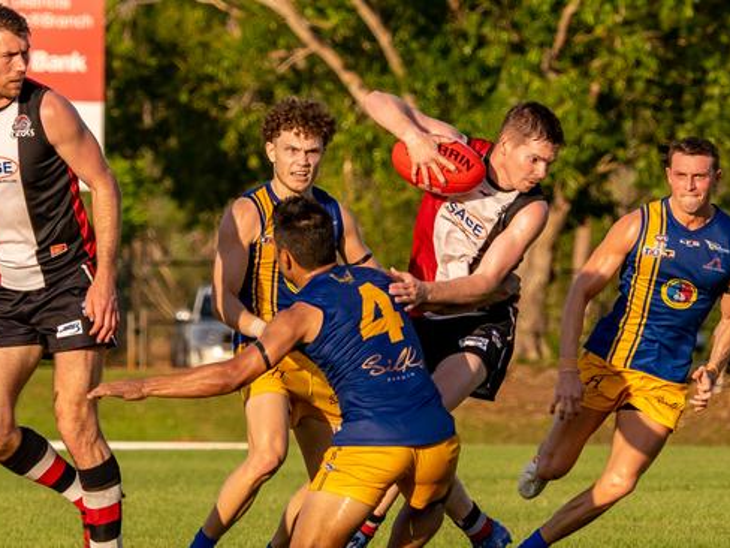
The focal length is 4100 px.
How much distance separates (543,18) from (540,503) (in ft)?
98.2

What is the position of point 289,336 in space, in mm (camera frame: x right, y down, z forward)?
(-288, 237, 15657)

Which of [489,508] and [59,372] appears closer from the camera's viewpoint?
[59,372]

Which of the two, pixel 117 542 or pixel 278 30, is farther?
pixel 278 30

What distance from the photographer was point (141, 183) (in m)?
78.2

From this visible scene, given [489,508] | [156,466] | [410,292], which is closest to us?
[410,292]

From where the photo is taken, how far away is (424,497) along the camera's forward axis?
16.2m

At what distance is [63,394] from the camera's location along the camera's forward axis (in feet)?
61.1

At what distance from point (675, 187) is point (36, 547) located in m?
4.40

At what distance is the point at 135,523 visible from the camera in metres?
25.2

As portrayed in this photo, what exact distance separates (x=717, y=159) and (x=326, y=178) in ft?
177

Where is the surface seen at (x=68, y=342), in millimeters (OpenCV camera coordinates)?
(-1351, 310, 18673)

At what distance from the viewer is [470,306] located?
19.0 m

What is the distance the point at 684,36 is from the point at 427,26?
4.05 meters

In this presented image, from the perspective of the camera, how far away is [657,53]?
6131 cm

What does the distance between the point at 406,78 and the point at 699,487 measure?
94.6 ft

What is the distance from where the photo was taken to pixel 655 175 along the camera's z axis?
2378 inches

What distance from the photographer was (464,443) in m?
51.4

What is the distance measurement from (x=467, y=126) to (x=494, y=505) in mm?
29094

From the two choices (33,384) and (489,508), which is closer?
(489,508)

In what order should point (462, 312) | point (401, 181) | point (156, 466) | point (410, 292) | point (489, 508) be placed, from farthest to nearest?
point (401, 181), point (156, 466), point (489, 508), point (462, 312), point (410, 292)

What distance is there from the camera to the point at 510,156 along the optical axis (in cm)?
1914

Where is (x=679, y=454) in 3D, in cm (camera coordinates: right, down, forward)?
(333, 191, 4340)
